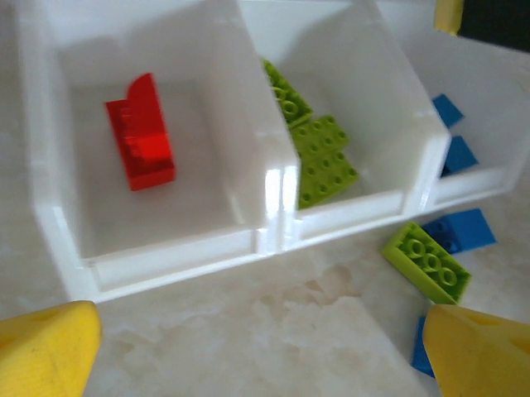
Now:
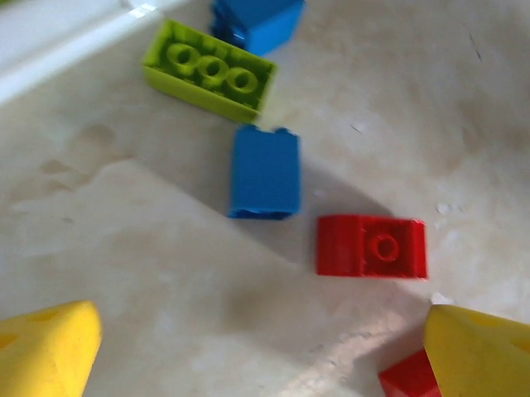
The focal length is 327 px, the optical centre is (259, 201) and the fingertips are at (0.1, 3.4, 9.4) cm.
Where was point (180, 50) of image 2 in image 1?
[415, 243]
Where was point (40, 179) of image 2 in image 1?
[304, 290]
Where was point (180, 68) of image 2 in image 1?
[411, 253]
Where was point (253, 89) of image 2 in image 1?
[453, 285]
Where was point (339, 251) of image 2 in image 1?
out of view
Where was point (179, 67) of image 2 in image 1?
[411, 253]
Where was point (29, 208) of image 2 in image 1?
[293, 307]
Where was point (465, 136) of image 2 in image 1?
out of view
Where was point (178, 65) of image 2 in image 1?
[411, 252]
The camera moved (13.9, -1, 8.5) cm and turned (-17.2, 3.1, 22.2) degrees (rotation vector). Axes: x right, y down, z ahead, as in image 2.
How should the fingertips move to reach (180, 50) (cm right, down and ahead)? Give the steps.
In image 1: (415, 243)
Lens distortion: small
With the camera's turn undone = (415, 243) rotated by (17.2, -3.1, -22.2) degrees = (384, 87)
Parallax in x = 384 - 180 = 204 px
Pixels from centre = 384 - 259 = 125 px
Depth = (focal length * move right - pixels from centre * move ahead) / parallax = (327 * 13.9 - 125 * 8.5) / 204 = (4545.3 - 1062.5) / 204 = 3482.8 / 204 = 17.1 cm
Right of the camera = (x - centre x) * depth / focal length = (180 - 259) * 17.1 / 327 = -4.1 cm
Down from the camera = (y - centre y) * depth / focal length = (50 - 201) * 17.1 / 327 = -7.9 cm
From the fingertips = (right, down, depth) - fingertips = (-4.1, -7.9, 17.1) - (0.1, 3.4, 9.4) = (-4.2, -11.3, 7.7) cm
Between the fingers? no
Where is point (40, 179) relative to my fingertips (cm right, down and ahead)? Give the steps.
In image 1: (304, 290)
Lens distortion: small
With the camera's turn undone = (304, 290) rotated by (17.2, -3.1, -22.2) degrees = (296, 173)
Parallax in x = 296 - 40 = 256 px
Pixels from centre = 296 - 259 = 37 px
Depth = (focal length * move right - pixels from centre * move ahead) / parallax = (327 * 13.9 - 37 * 8.5) / 256 = (4545.3 - 314.5) / 256 = 4230.8 / 256 = 16.5 cm
Right of the camera ~ -11.2 cm
Down from the camera ~ -1.1 cm
From the fingertips = (right, down, depth) - fingertips = (-11.2, -1.1, 16.5) - (0.1, 3.4, 9.4) = (-11.3, -4.5, 7.1) cm
Between the fingers? no
